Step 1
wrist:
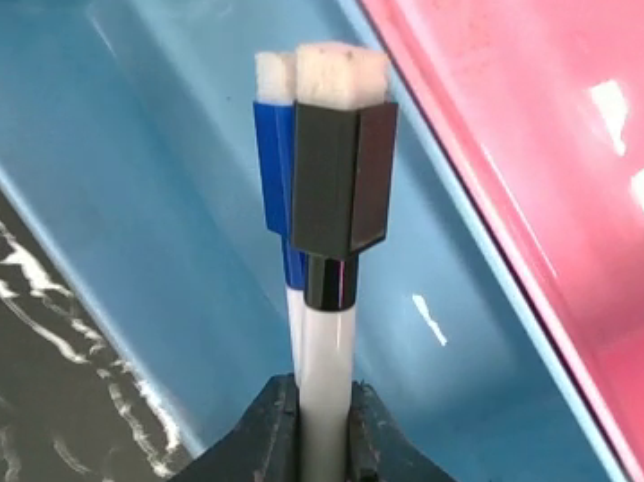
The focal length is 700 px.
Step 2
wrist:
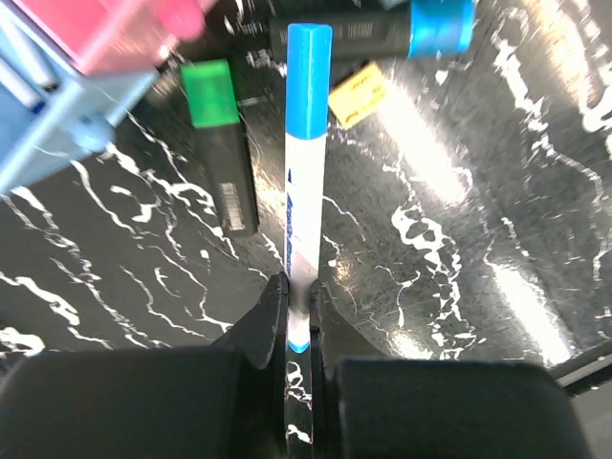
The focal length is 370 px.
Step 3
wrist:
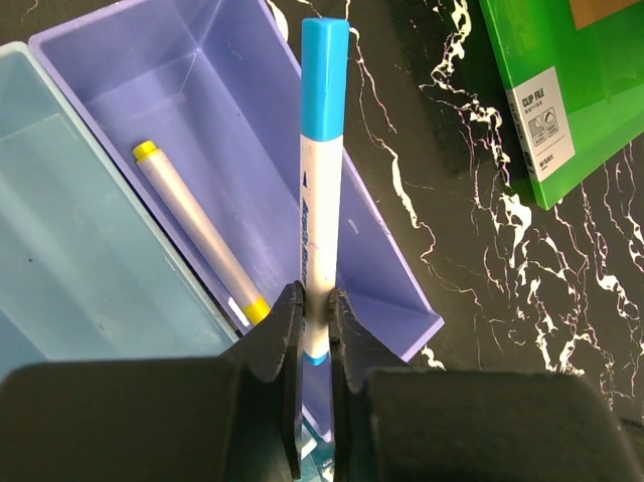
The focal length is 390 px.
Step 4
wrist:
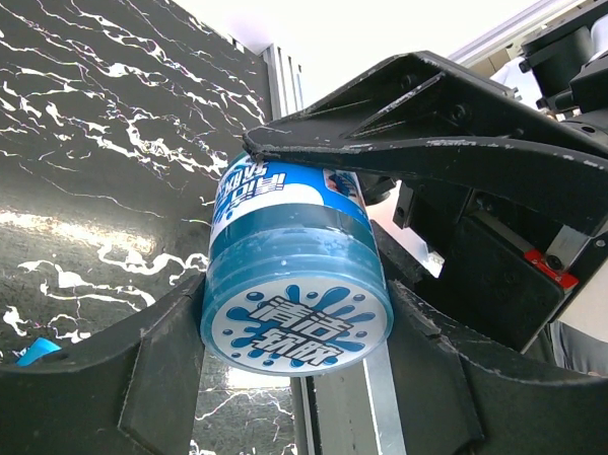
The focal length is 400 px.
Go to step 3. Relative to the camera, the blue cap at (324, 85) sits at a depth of four inches.
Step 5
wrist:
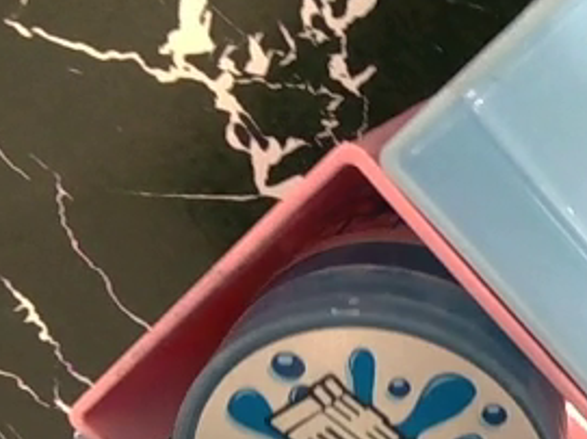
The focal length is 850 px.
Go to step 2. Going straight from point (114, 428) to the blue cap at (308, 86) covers four inches.
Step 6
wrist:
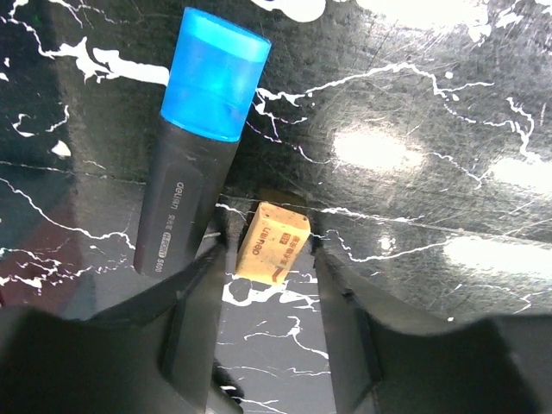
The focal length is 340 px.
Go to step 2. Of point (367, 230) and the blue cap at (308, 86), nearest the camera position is the blue cap at (308, 86).
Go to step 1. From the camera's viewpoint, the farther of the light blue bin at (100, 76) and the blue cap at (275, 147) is the light blue bin.
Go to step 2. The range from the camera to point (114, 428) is one inch.
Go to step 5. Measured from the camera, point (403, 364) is five inches away.
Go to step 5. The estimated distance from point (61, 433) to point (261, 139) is four inches.
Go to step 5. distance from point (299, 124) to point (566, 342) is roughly four inches
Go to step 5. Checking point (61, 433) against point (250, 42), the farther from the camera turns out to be point (61, 433).
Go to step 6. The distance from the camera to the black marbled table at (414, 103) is five inches.
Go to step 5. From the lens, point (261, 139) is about eight inches away.
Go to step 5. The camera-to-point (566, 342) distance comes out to five inches.
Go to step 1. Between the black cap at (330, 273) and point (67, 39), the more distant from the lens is point (67, 39).
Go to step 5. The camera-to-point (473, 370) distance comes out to four inches.
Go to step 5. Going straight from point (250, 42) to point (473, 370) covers four inches.
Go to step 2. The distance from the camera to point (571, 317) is eleven inches.
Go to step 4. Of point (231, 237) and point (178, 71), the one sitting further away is point (178, 71).
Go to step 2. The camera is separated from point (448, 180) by nine inches.
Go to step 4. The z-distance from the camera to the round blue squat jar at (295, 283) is four inches.
